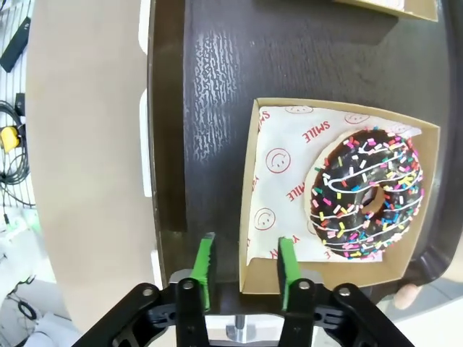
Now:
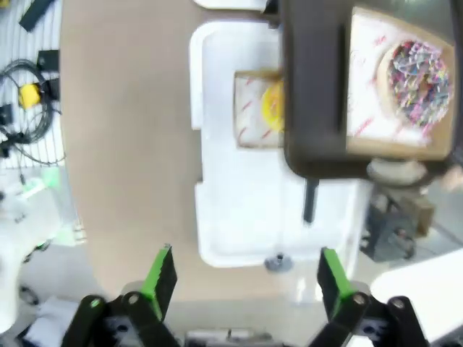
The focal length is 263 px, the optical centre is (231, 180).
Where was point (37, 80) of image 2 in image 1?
[15, 123]
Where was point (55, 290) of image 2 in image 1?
[52, 307]
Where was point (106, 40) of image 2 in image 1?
[63, 98]
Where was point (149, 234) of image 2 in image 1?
[115, 289]
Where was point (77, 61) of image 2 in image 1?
[39, 118]
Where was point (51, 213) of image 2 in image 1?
[33, 253]
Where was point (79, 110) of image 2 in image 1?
[43, 168]
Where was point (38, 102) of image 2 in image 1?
[17, 145]
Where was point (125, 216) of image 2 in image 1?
[92, 271]
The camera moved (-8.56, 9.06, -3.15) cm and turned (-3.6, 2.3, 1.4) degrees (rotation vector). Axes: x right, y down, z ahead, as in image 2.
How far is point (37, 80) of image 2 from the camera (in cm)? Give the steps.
Same point in image 1: (15, 123)
Lens distortion: too large to triangulate
Depth by eye ≈ 49.3 cm
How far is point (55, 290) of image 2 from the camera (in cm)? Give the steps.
Same point in image 1: (52, 307)
Lens distortion: too large to triangulate
Depth by eye ≈ 159.2 cm
